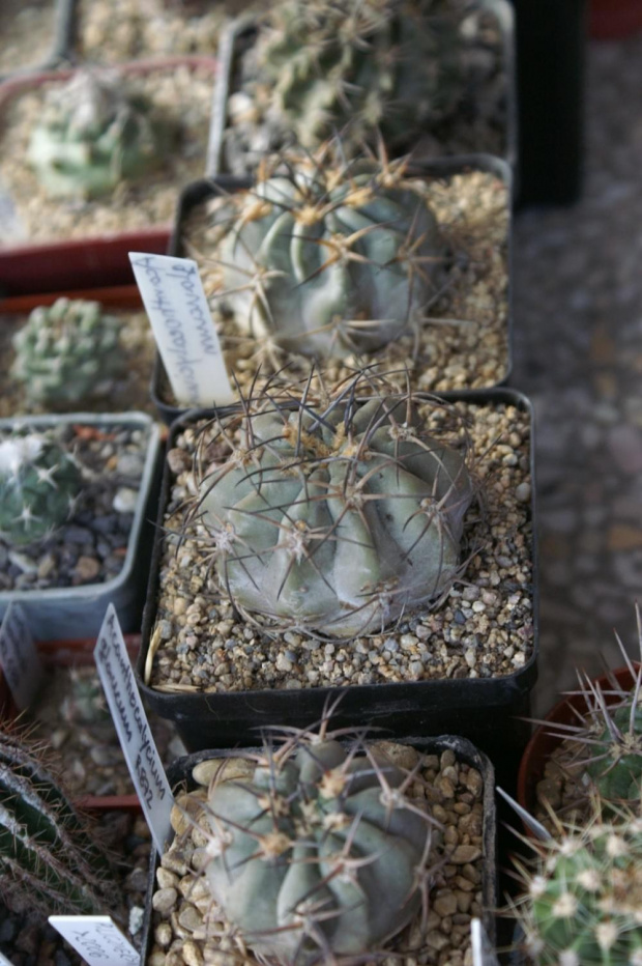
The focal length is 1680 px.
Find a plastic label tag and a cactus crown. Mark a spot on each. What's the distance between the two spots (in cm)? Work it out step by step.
Plastic label tag: at (133, 729), depth: about 37.1 cm
Cactus crown: at (331, 511), depth: about 36.0 cm
Offset across the image: about 6.5 cm
Depth offset = 37.1 - 36.0 = 1.1 cm
Distance = sqrt(offset across the image^2 + depth offset^2) = sqrt(6.5^2 + 1.1^2) = 6.6 cm
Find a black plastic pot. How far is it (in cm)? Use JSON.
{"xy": [356, 703], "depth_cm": 37.8}
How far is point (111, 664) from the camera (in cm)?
37.2
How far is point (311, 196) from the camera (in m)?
0.431
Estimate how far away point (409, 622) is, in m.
0.385
